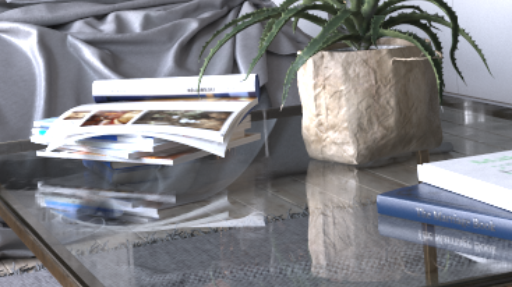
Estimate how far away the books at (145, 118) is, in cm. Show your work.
Edge pixels: (33, 125), (251, 113)
Physical size ≈ 39.2 cm
Size in the image = √((251 − 33)² + (125 − 113)²) = 218 px
Focal length ≈ 1240 px
Distance from the camera = focal length × physical size / size in the image = 1240 × 39.2 / 218 = 223.0 cm
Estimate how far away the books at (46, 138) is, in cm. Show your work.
Edge pixels: (31, 132), (249, 135)
Physical size ≈ 39.9 cm
Size in the image = √((249 − 31)² + (135 − 132)²) = 218 px
Distance from the camera = focal length × physical size / size in the image = 1240 × 39.9 / 218 = 227.0 cm
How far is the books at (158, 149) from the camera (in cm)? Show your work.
Edge pixels: (37, 152), (252, 143)
Physical size ≈ 39.1 cm
Size in the image = √((252 − 37)² + (152 − 143)²) = 215 px
Distance from the camera = focal length × physical size / size in the image = 1240 × 39.1 / 215 = 225.5 cm
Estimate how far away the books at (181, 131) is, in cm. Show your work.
Edge pixels: (31, 129), (250, 121)
Physical size ≈ 40.5 cm
Size in the image = √((250 − 31)² + (129 − 121)²) = 219 px
Distance from the camera = focal length × physical size / size in the image = 1240 × 40.5 / 219 = 229.3 cm
